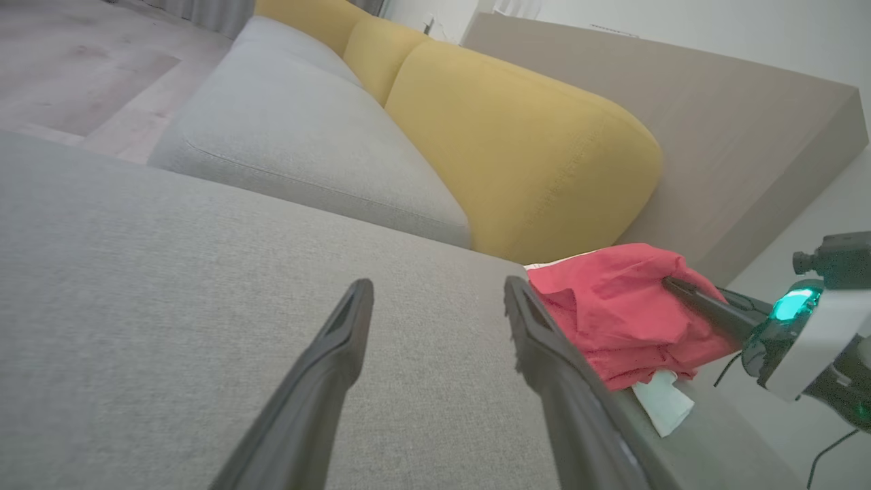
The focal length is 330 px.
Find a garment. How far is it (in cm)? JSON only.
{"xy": [612, 314], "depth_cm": 30.2}
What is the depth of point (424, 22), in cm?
208.4
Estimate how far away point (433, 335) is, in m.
0.27
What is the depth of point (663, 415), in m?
0.34
